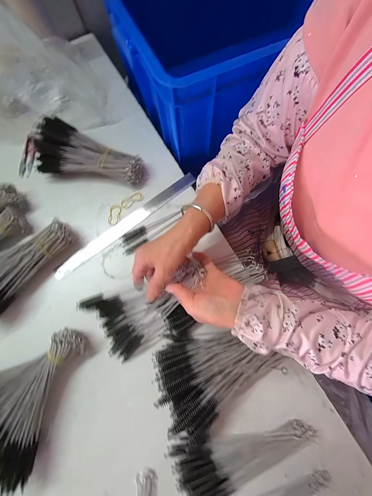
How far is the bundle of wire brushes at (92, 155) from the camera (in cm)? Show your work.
Edge pixels: (34, 144), (142, 159)
True size: about 21.8 cm
Size in the image = sqrt((142 - 34)^2 + (159 - 144)^2) = 109 px
Focal length: about 210 px
Depth = focal length * true size / size in the image = 210 * 21.8 / 109 = 42.0 cm
